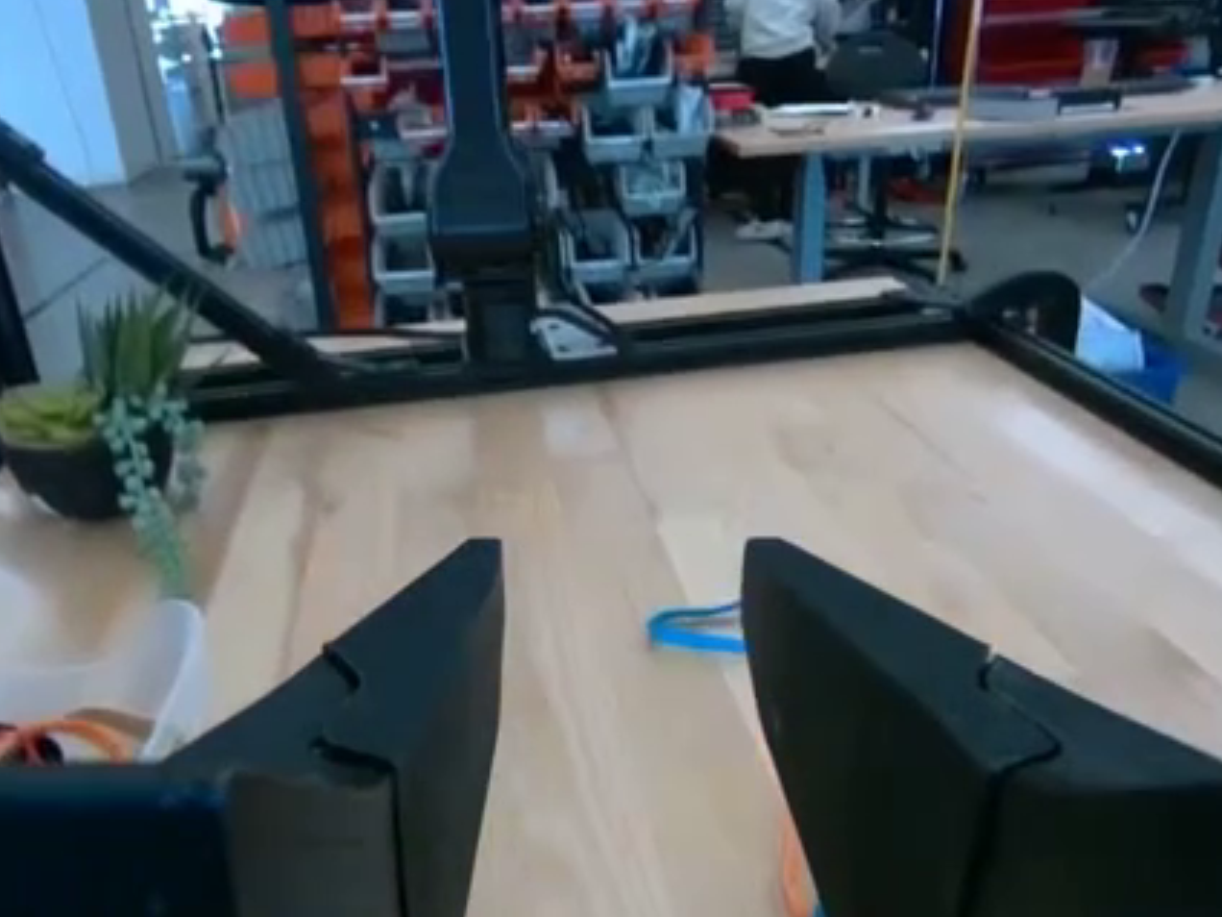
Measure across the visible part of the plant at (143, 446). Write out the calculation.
Actual size ≈ 5.2 cm
Edge pixels: (111, 449), (197, 442)
Size in pixels = √((197 - 111)² + (449 - 442)²) = 86 px
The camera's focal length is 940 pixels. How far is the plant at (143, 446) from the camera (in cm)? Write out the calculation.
Depth = focal length × actual size / size in pixels = 940 × 5.2 / 86 = 56.8 cm
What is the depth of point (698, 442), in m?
0.587
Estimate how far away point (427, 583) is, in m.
0.092
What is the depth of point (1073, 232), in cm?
360.0
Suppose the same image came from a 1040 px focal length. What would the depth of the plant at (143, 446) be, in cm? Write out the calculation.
Depth = focal length × actual size / size in pixels = 1040 × 5.2 / 86 = 62.9 cm
